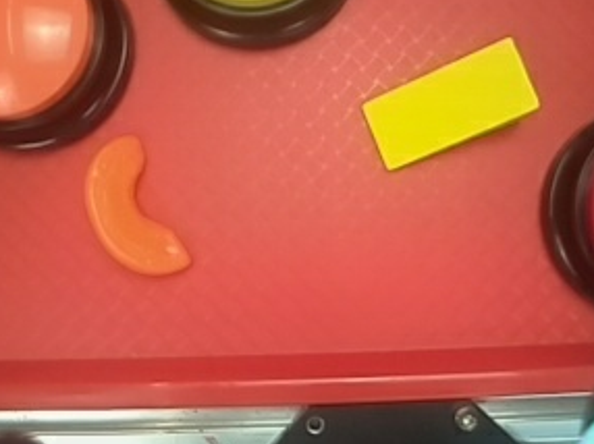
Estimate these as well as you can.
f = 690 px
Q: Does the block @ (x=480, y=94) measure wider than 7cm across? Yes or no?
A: No.
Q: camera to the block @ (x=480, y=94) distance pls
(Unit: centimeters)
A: Roughly 27.4cm.
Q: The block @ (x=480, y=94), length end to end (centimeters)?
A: Roughly 6.5cm.
